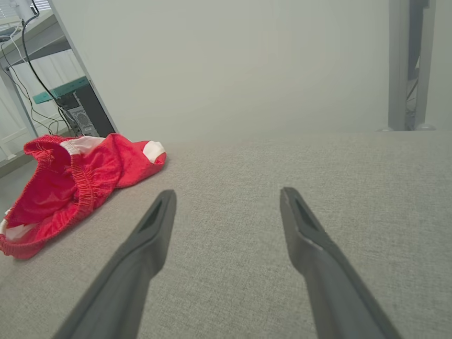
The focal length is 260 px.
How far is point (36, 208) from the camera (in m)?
0.32
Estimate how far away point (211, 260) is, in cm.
20.7
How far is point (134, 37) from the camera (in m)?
0.81
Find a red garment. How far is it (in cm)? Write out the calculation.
Location: (88, 164)
Edges: (40, 137), (91, 213)
Size in the image = √((91 − 40)² + (213 − 137)²) = 92 px
Real size ≈ 12.5 cm
Depth = focal length × real size ÷ size in the image = 260 × 12.5 ÷ 92 = 35.3 cm
